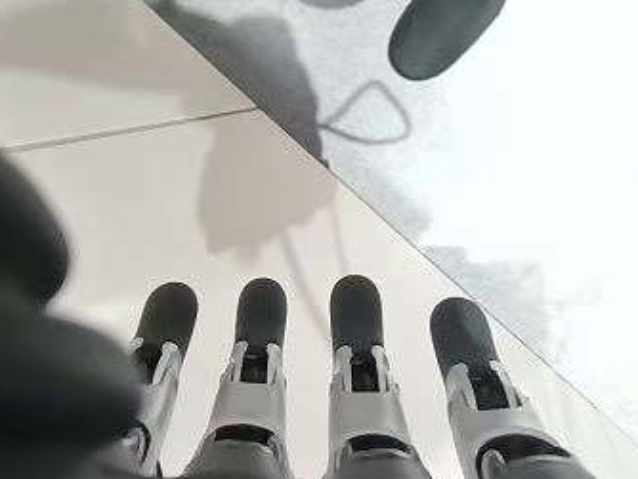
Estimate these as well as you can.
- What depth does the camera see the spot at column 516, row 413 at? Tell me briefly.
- Somewhere near 3.7 in.
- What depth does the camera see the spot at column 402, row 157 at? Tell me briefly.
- Somewhere near 23.0 in.
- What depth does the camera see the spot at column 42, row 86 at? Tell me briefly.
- Somewhere near 10.4 in.
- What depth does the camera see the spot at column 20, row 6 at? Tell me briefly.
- Somewhere near 12.3 in.
